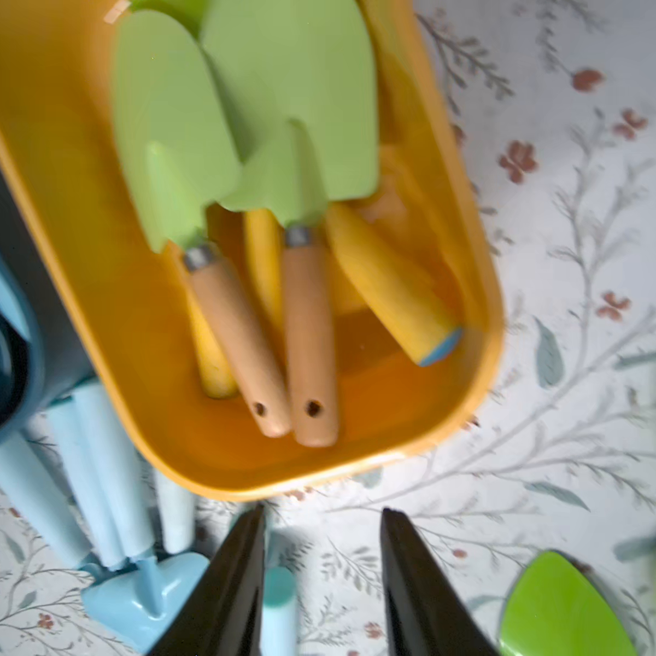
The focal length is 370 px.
Vertically, in the gripper's view, how far is the orange box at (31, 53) from the jaws' center line?
Answer: Up: 11.5 cm.
What is the separation between the fingertips and the wooden handle at (308, 304)?
Answer: 8.4 cm.
is the gripper right of the yellow handle at (403, 302)
Answer: Nope.
How far ahead of the fingertips, along the gripper's axis, is the yellow handle at (403, 302)?
Answer: 8.1 cm.
Does the orange box lie on the left-hand or right-hand side of the gripper?
Answer: Left.
Distance the end effector must still advance to draw even with the orange box?
Answer: 13.5 cm.
